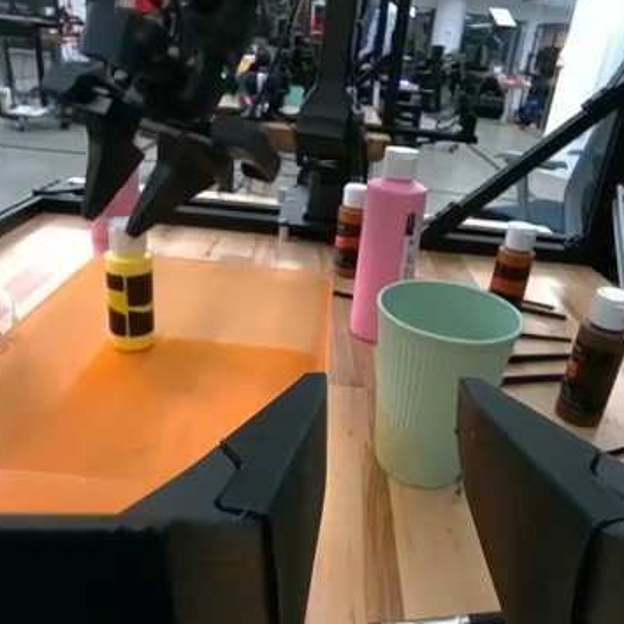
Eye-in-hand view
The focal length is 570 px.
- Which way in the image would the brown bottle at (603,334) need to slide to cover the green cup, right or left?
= left
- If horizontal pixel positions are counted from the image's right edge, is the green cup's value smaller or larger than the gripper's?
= smaller
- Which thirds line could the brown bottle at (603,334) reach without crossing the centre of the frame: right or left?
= right
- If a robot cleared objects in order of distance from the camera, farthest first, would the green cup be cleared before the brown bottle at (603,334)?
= no
